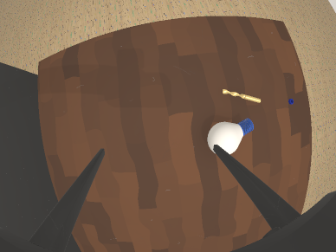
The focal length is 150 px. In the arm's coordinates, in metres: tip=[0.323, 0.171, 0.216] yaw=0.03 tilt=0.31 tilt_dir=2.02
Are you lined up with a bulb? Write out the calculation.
Bulb: at (229, 134)
Spot straight below the gripper: (163, 131)
Error right in the image ≈ 0.105 m
Error up in the image ≈ -0.004 m
Image right, in the arm's axes = (cos(yaw), sin(yaw)) = (cos(0.03), sin(0.03)) = (1.000, 0.030)
Image up, in the arm's axes = (-sin(yaw), cos(yaw)) = (-0.030, 1.000)
Move = error right × image right + error up × image up = 0.105 × (1.000, 0.030) + (-0.004) × (-0.030, 1.000) = (0.105, -0.001) m
Target = tip + move = (0.323, 0.171) + (0.105, -0.001) = (0.428, 0.170) m
Length of the move = √(0.105² + (-0.001)²) = 0.105 m
Lined up (within 0.02 m)? 0.105 ≥ 0.02, so no
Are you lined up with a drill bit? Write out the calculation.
Drill bit: at (243, 96)
Spot straight below the gripper: (163, 131)
Error right in the image ≈ 0.162 m
Error up in the image ≈ 0.063 m
Image right, in the arm's axes = (cos(yaw), sin(yaw)) = (cos(0.03), sin(0.03)) = (1.000, 0.030)
Image up, in the arm's axes = (-sin(yaw), cos(yaw)) = (-0.030, 1.000)
Move = error right × image right + error up × image up = 0.162 × (1.000, 0.030) + 0.063 × (-0.030, 1.000) = (0.160, 0.068) m
Target = tip + move = (0.323, 0.171) + (0.160, 0.068) = (0.483, 0.239) m
Length of the move = √(0.160² + 0.068²) = 0.174 m
Lined up (within 0.02 m)? 0.174 ≥ 0.02, so no
